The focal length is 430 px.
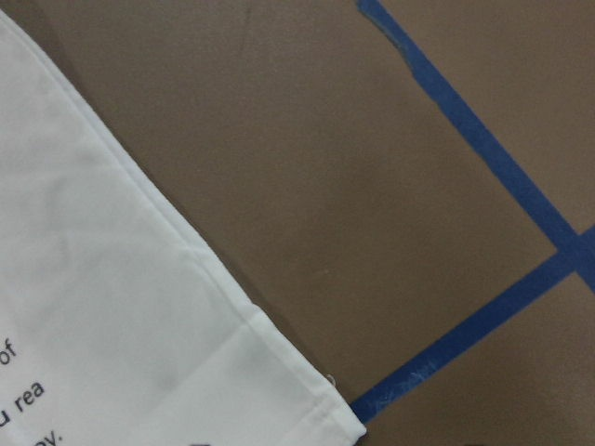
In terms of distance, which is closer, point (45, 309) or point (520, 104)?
point (520, 104)

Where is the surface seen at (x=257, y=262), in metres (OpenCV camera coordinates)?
(-0.019, 0.019, 0.198)

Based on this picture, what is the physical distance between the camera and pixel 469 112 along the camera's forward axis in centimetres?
18.9

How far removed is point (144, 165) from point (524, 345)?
0.189 metres

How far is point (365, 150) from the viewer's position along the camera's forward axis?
0.194 m

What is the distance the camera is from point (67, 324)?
0.204 metres

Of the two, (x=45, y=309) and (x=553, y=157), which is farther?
(x=45, y=309)

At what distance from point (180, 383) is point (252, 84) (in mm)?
143

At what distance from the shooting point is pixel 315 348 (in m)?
0.191

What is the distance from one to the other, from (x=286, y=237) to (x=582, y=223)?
0.125 meters

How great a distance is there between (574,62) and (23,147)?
10.21 inches

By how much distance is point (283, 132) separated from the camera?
0.200 meters

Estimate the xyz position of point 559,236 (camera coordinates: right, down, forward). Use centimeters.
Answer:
(10.9, 0.6, 18.0)

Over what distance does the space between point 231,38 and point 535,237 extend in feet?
0.541

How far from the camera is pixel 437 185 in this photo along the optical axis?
189 mm

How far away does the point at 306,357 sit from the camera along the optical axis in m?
0.192

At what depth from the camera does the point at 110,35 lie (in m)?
0.216

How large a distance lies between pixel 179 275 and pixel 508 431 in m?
0.156

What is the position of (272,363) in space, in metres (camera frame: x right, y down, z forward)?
(-0.011, 0.063, 0.190)

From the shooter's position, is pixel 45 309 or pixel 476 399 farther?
pixel 45 309

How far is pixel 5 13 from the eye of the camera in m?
0.226
